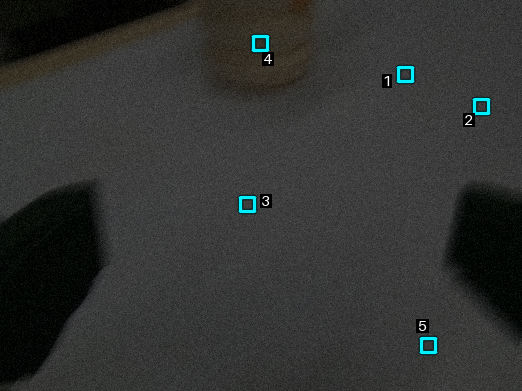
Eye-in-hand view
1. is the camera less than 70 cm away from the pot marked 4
Yes.
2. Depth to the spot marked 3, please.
Approx. 23.3 cm.
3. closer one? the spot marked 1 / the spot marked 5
The spot marked 5.
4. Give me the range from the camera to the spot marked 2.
Approx. 30.4 cm.
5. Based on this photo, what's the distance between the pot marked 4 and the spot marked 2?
Approx. 19.5 cm.
